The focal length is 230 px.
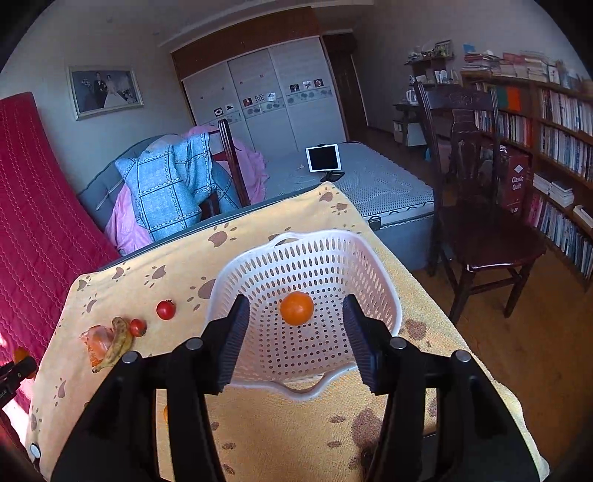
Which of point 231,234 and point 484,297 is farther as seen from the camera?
point 484,297

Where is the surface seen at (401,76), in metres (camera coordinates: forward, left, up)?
(2.407, -1.584, 2.455)

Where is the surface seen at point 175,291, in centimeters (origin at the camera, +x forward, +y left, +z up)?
(35.1, 20.4, -8.4)

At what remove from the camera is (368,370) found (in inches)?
2.80

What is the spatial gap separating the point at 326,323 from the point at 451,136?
2.994ft

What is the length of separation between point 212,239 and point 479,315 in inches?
44.44

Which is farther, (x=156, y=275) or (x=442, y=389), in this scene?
(x=156, y=275)

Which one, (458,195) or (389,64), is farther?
(389,64)

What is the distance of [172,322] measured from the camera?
0.30 meters

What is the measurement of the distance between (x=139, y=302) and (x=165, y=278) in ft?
0.24

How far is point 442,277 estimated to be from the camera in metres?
1.02

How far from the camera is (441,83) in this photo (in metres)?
1.61

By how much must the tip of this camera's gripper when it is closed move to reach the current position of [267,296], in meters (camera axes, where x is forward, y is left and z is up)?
(0.150, 0.034, -0.029)

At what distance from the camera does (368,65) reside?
10.777 ft

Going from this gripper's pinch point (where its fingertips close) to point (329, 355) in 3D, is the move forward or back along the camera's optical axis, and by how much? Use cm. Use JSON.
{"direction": "forward", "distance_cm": 7.8}

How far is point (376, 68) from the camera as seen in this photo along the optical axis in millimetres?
3023

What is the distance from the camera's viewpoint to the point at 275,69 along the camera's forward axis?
2.81 metres

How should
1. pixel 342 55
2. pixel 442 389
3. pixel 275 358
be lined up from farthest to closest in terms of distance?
pixel 342 55
pixel 275 358
pixel 442 389

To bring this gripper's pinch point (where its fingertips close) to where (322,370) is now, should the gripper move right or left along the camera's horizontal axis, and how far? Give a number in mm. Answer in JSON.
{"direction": "right", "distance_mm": 27}

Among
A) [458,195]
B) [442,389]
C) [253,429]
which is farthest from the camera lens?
[458,195]

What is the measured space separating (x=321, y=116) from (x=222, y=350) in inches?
150.52

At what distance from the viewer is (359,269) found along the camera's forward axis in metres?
0.24

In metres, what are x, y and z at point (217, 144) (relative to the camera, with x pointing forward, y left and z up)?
(0.743, 0.279, 0.362)

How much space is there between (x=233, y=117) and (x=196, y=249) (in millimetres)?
3538

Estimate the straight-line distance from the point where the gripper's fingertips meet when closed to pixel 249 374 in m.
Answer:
0.11

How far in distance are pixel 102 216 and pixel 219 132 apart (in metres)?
1.09

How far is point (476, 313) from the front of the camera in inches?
30.65
